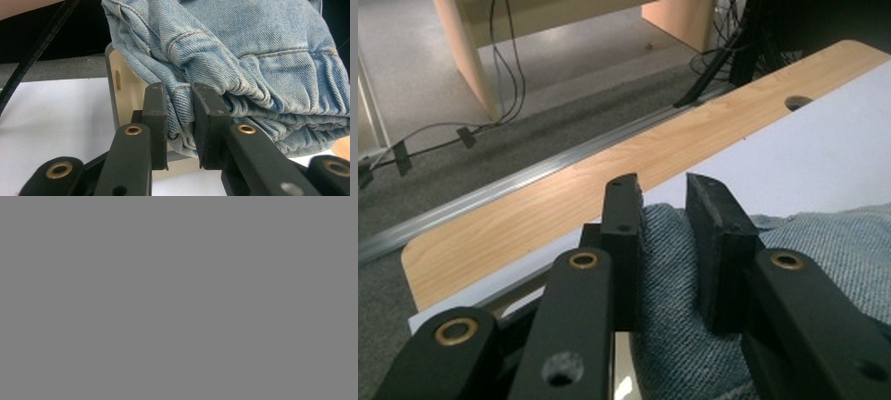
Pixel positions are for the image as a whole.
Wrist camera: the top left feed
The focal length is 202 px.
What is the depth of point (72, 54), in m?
1.162
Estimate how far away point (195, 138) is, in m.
0.099
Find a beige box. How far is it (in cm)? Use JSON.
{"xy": [127, 92], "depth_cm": 32.6}
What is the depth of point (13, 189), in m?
0.227
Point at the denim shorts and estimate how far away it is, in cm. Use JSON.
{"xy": [254, 53], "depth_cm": 13.2}
